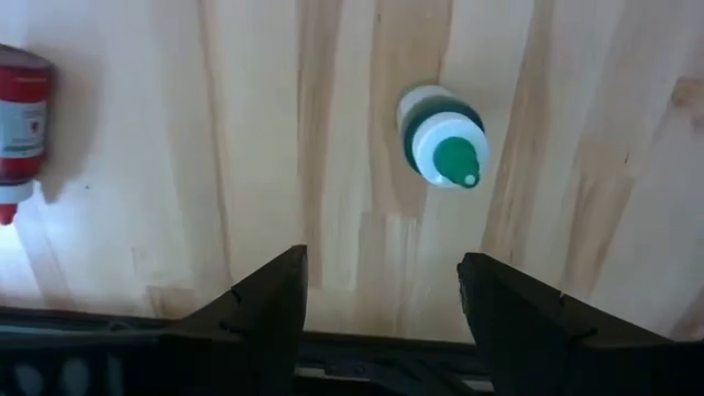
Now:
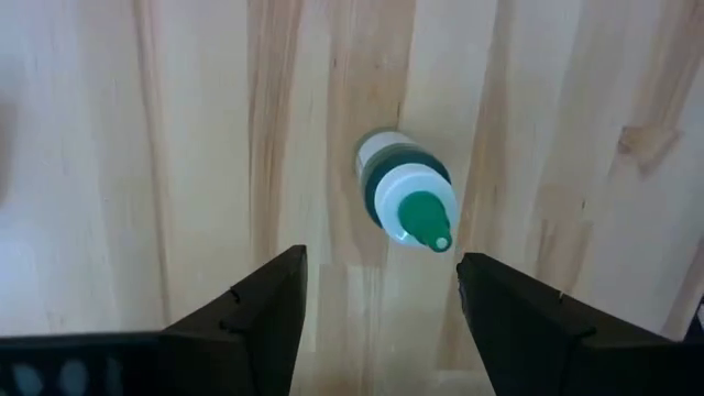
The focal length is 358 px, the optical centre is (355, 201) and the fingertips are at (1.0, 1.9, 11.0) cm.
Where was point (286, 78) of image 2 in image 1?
[333, 31]
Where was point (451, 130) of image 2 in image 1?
[491, 82]
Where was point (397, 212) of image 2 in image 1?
[432, 157]
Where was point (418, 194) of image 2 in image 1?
[451, 139]
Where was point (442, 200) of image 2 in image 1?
[473, 144]
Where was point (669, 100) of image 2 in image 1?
out of view
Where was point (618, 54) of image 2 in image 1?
out of view
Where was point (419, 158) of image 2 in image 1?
[454, 108]
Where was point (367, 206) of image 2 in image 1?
[406, 154]
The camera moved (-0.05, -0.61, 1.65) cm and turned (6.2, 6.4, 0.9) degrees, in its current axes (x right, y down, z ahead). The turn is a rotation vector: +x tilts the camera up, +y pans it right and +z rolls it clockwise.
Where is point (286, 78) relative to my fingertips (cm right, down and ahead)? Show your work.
Match in image 1: (333, 31)
Lens distortion: small
Corrected for the turn = (333, 31) rotated by (-6.2, -6.4, -0.9) degrees = (292, 75)
Shift in x = 292 − 286 = 6 px, too small to triangulate
Depth by eye ≈ 19.4 cm
Right of the camera = (x − centre x) × depth ÷ focal length = (286 − 355) × 19.4 ÷ 358 = -3.7 cm
Down from the camera = (y − centre y) × depth ÷ focal length = (78 − 201) × 19.4 ÷ 358 = -6.7 cm
From the fingertips = (right, down, depth) − fingertips = (-3.7, -6.7, 19.4) − (1.0, 1.9, 11.0) = (-4.7, -8.6, 8.4) cm
Would closing now pinch that exact spot? no
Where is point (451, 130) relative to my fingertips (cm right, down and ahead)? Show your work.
Match in image 1: (491, 82)
Lens distortion: small
Corrected for the turn = (491, 82) rotated by (-6.2, -6.4, -0.9) degrees = (442, 125)
Shift in x = 442 − 451 = -9 px, too small to triangulate
Depth by eye ≈ 20.8 cm
Right of the camera = (x − centre x) × depth ÷ focal length = (451 − 355) × 20.8 ÷ 358 = 5.6 cm
Down from the camera = (y − centre y) × depth ÷ focal length = (130 − 201) × 20.8 ÷ 358 = -4.1 cm
From the fingertips = (right, down, depth) − fingertips = (5.6, -4.1, 20.8) − (1.0, 1.9, 11.0) = (4.6, -6.0, 9.8) cm
Would closing now pinch that exact spot? no
